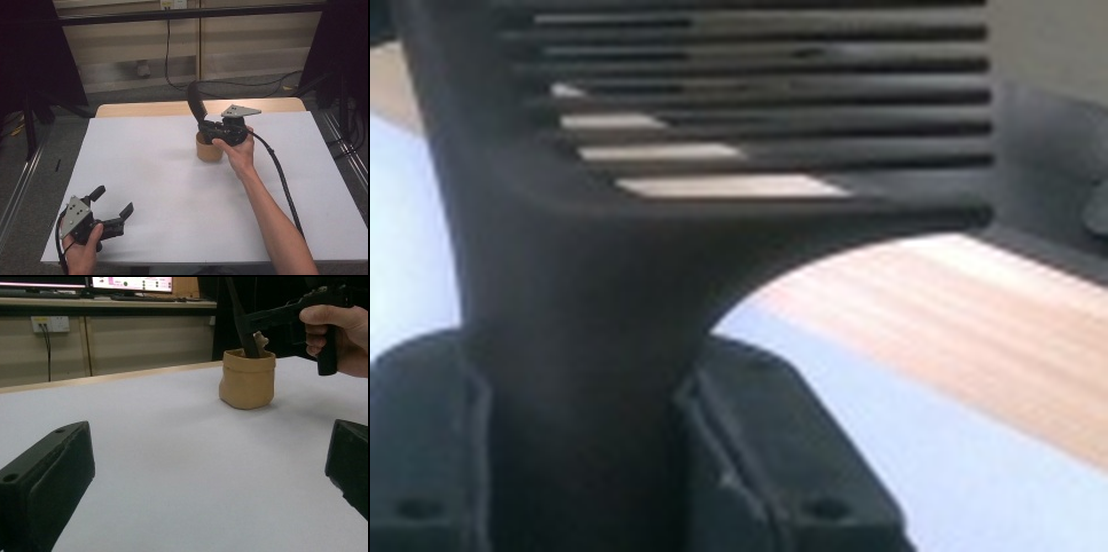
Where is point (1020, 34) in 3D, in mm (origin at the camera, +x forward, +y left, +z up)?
(1527, -324, 287)

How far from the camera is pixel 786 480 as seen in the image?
79 mm

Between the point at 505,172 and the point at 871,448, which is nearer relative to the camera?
the point at 505,172

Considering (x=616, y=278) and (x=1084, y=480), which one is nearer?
(x=616, y=278)

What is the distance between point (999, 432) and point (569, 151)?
22.5 cm

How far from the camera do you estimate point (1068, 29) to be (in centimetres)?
148.5

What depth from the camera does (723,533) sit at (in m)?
0.083

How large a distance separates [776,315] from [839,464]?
252mm

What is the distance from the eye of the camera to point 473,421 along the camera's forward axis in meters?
0.084

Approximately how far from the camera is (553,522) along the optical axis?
0.089 metres

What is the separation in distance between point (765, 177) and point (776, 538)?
0.98 inches

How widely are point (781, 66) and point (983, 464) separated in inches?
8.29

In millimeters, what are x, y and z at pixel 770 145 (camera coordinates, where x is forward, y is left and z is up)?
(83, -2, 9)

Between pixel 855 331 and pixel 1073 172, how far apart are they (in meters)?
1.607

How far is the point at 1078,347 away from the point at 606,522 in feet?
0.927

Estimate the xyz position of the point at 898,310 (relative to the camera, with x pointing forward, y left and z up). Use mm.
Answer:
(363, -45, -11)

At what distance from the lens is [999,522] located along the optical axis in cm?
26.2

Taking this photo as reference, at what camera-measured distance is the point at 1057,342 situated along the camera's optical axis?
35.5 centimetres

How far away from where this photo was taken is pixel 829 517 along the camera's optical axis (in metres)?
0.077

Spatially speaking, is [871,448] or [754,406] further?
[871,448]

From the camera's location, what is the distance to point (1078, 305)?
1.220 feet
